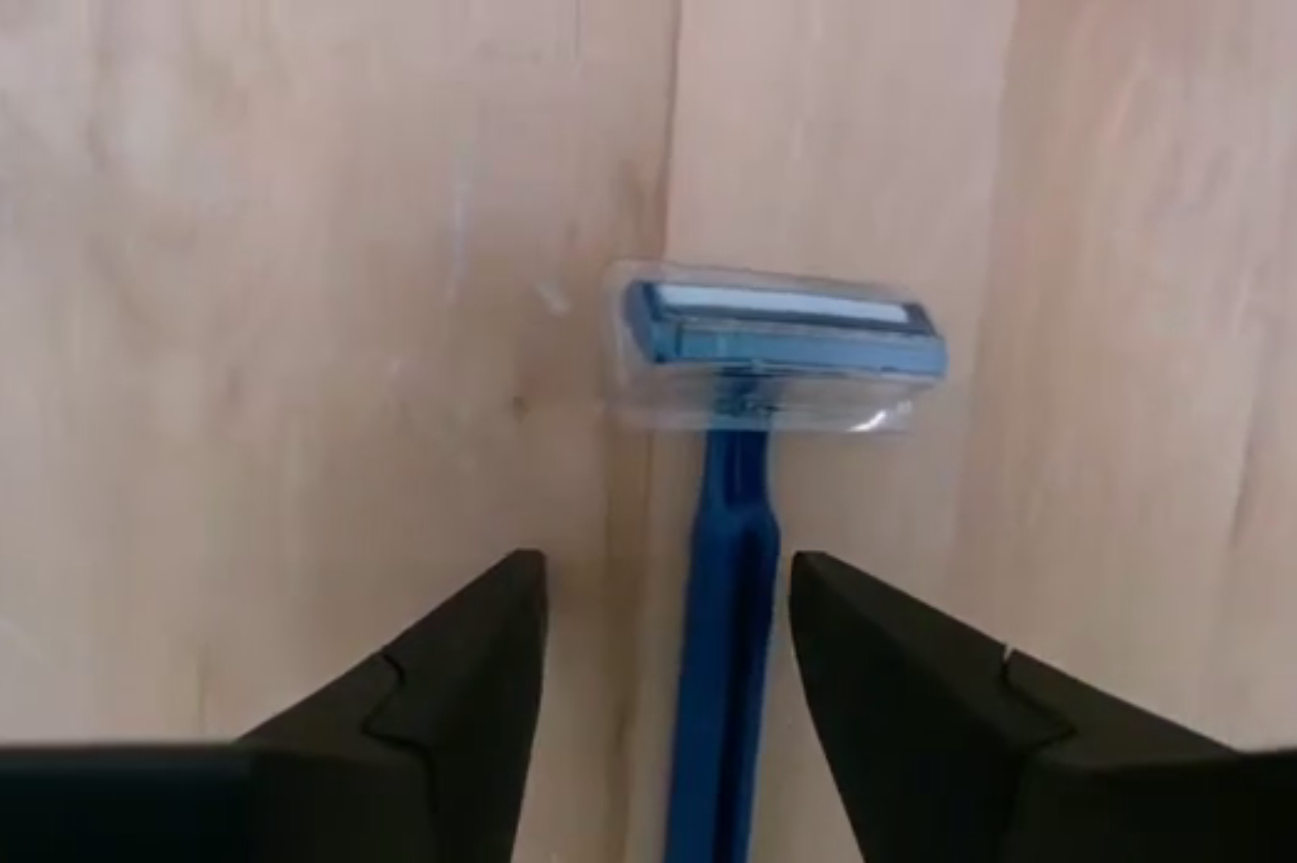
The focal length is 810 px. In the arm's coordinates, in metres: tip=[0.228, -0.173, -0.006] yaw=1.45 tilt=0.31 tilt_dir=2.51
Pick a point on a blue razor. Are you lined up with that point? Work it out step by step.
Blue razor: pixel (742, 519)
Where the gripper would land: (668, 588)
Gap right in the image ≈ 0.010 m
Gap up in the image ≈ 0.009 m
Image right, in the arm's axes = (cos(yaw), sin(yaw)) = (cos(1.45), sin(1.45)) = (0.121, 0.993)
Image up, in the arm's axes = (-sin(yaw), cos(yaw)) = (-0.993, 0.121)
Move = gap right · image right + gap up · image up = 0.010 · (0.121, 0.993) + 0.009 · (-0.993, 0.121) = (-0.008, 0.011) m
Goal = tip + move = (0.228, -0.173) + (-0.008, 0.011) = (0.220, -0.162) m
Length of the move = √((-0.008)² + 0.011²) = 0.014 m
Lined up (within 0.02 m)? 0.014 < 0.02, so yes
